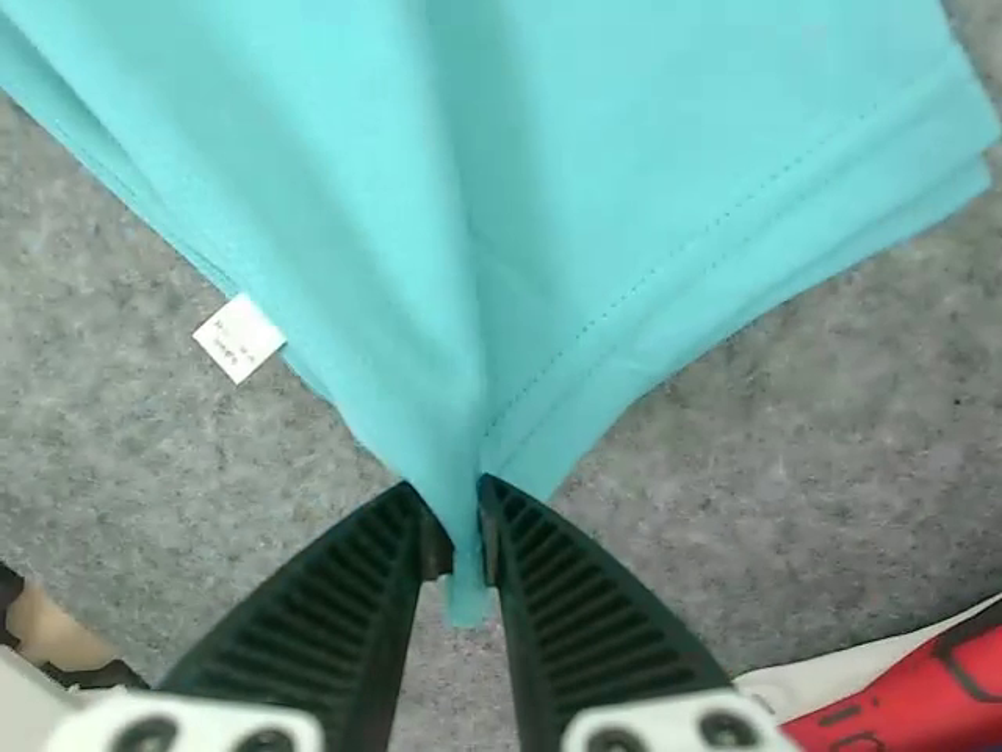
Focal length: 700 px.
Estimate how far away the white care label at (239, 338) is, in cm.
15.7
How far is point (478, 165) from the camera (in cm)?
14.2
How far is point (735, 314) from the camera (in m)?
0.151
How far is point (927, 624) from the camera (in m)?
0.206
